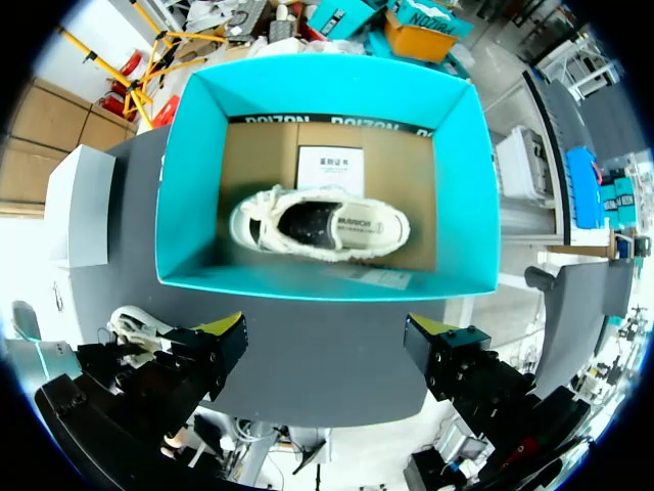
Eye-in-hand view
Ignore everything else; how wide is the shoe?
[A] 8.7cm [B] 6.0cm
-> A
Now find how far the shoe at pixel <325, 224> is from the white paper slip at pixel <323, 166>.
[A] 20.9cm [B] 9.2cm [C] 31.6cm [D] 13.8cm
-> D
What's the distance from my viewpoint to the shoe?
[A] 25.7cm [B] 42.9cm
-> A
